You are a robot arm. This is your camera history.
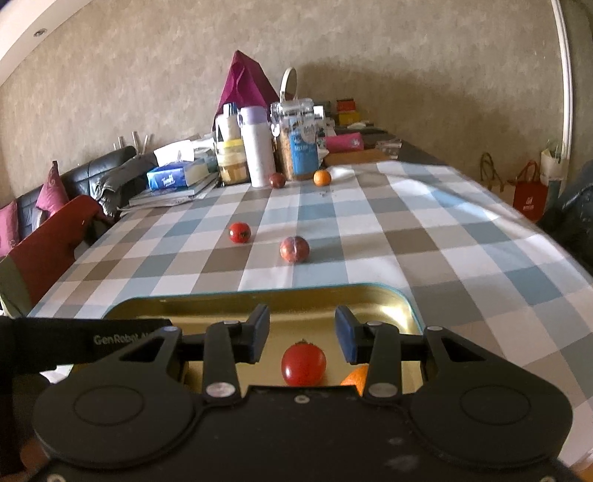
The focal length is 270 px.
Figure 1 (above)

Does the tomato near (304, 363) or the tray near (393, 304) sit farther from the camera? The tray.
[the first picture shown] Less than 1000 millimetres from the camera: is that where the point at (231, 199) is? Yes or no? Yes.
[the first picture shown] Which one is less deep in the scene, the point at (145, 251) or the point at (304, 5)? The point at (145, 251).
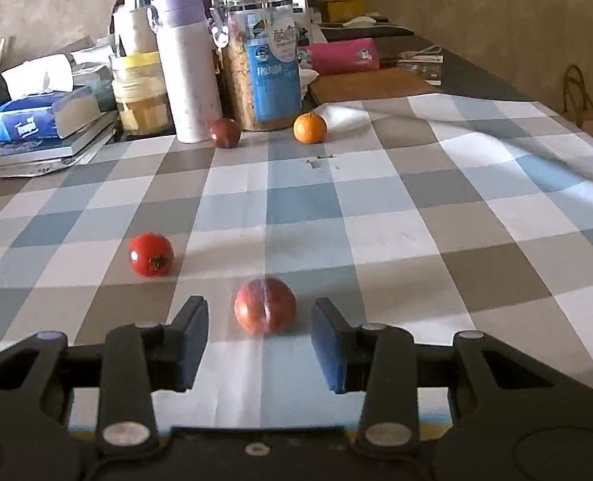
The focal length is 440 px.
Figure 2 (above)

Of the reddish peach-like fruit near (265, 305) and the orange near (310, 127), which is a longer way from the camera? The orange.
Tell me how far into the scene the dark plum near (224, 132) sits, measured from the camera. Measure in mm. Around 502 millimetres.
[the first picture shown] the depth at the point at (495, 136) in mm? Around 1553 millimetres.
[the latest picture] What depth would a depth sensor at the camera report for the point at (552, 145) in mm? Around 449 millimetres.
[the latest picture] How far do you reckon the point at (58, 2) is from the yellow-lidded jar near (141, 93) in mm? Around 1302 millimetres.
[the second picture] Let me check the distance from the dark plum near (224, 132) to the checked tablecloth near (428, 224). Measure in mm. Around 267 millimetres.
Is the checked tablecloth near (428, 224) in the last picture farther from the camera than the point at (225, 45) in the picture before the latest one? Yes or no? No.
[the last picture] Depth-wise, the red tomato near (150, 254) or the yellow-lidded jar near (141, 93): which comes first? The red tomato.
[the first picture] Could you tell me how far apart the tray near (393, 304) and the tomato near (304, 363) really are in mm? Around 101 millimetres.
